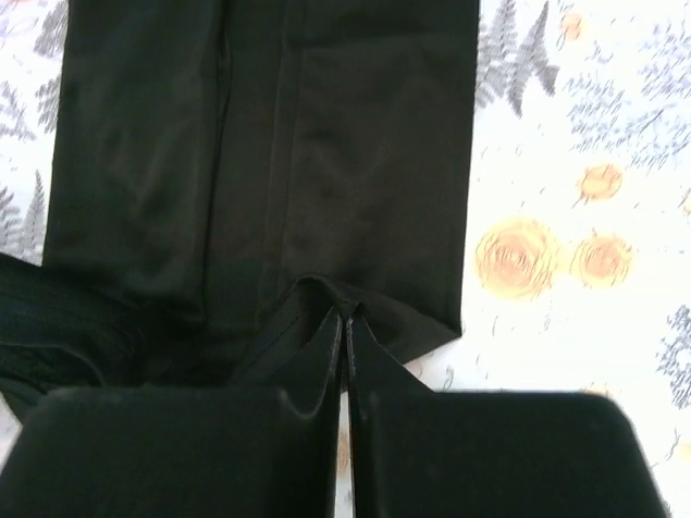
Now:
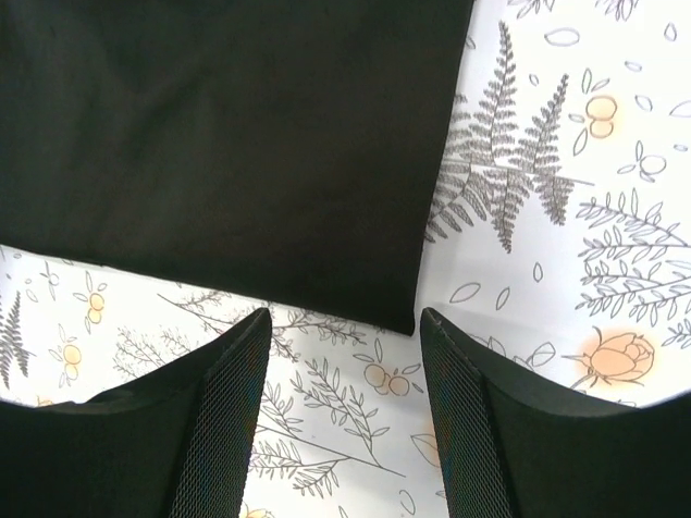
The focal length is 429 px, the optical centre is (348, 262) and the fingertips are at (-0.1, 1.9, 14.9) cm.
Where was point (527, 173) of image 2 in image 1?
[527, 65]
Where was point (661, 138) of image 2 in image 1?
[608, 38]
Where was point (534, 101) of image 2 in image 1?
[528, 19]
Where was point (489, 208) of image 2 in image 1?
[503, 90]
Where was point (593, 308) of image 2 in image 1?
[579, 150]
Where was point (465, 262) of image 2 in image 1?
[490, 128]
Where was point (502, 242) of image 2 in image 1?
[514, 112]
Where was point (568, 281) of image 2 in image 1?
[561, 133]
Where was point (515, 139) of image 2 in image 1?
[517, 44]
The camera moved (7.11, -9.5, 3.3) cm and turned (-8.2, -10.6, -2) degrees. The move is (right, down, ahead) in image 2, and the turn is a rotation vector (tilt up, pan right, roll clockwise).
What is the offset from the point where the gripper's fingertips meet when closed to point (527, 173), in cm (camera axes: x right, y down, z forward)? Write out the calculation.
In image 1: (527, 65)
Lens distortion: small
Without the rotation = (527, 65) rotated by (8.2, 10.6, 2) degrees = (661, -34)
Disparity in y = -34 − 173 = -207 px
Pixels from centre = -34 − 262 = -296 px
Depth = (focal length × move down − pixels from centre × move ahead) / disparity = (429 × (-9.5) − (-296) × 3.3) / (-207) = (-4075.5 − (-976.8)) / (-207) = -3098.7 / (-207) = 15.0 cm
Right of the camera = (x − centre x) × depth / focal length = (527 − 348) × 15.0 / 429 = 6.3 cm
Down from the camera = (y − centre y) × depth / focal length = (173 − 262) × 15.0 / 429 = -3.1 cm
Offset = (right, down, depth) − fingertips = (6.3, -3.1, 15.0) − (-0.1, 1.9, 14.9) = (6.4, -5.0, 0.1) cm
Between the fingers? no
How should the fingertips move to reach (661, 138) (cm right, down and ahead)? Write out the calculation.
In image 1: (608, 38)
Lens distortion: small
Without the rotation = (608, 38) rotated by (8.2, 10.6, 2) degrees = (780, -79)
Disparity in y = -79 − 138 = -217 px
Pixels from centre = -79 − 262 = -341 px
Depth = (focal length × move down − pixels from centre × move ahead) / disparity = (429 × (-9.5) − (-341) × 3.3) / (-217) = (-4075.5 − (-1125.3)) / (-217) = -2950.2 / (-217) = 13.6 cm
Right of the camera ≈ 10.1 cm
Down from the camera ≈ -4.0 cm
Offset = (right, down, depth) − fingertips = (10.1, -4.0, 13.6) − (-0.1, 1.9, 14.9) = (10.2, -5.9, -1.3) cm
Between the fingers? no
